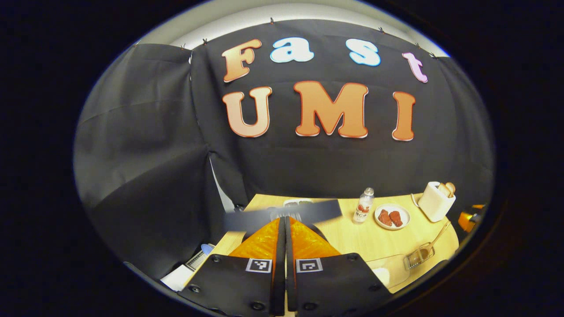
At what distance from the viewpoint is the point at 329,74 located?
0.528 m

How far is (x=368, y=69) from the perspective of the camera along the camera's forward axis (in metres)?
0.453

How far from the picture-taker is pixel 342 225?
1.774 feet

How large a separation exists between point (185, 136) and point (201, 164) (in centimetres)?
25.3

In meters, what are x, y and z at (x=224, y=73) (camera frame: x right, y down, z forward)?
(-0.357, -0.616, 0.657)

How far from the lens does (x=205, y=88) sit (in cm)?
74.0

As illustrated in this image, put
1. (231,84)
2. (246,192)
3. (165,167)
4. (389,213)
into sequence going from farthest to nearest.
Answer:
(246,192), (231,84), (165,167), (389,213)

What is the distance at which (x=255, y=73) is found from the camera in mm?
621

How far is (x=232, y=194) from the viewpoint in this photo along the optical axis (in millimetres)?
1097

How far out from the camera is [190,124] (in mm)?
794

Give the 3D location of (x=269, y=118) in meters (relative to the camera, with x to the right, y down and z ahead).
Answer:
(-0.071, -0.255, 0.712)

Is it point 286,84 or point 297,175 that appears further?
point 297,175

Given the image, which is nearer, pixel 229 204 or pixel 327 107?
pixel 327 107

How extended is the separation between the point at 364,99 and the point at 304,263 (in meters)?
0.725

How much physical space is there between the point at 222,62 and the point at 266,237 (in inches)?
40.04

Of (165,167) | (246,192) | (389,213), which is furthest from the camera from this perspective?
(246,192)

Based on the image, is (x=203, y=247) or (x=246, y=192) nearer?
(x=203, y=247)

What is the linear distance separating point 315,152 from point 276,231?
0.645 meters

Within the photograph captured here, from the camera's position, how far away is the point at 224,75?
663mm

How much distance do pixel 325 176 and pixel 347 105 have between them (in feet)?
1.467

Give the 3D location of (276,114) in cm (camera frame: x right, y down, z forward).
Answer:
(-3.3, -27.2, 69.2)

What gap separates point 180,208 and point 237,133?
0.670 metres

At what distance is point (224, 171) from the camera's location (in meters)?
1.011
